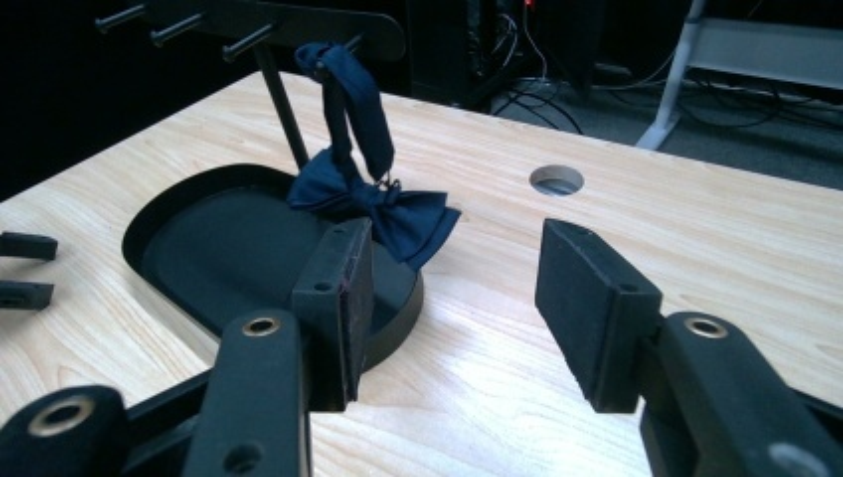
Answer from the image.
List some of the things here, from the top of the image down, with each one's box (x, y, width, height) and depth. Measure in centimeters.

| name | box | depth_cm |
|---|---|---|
| black metal rack | [95, 0, 311, 167] | 27.2 |
| navy blue bow tie | [286, 44, 173, 226] | 27.1 |
| black cable | [692, 78, 56, 33] | 170.3 |

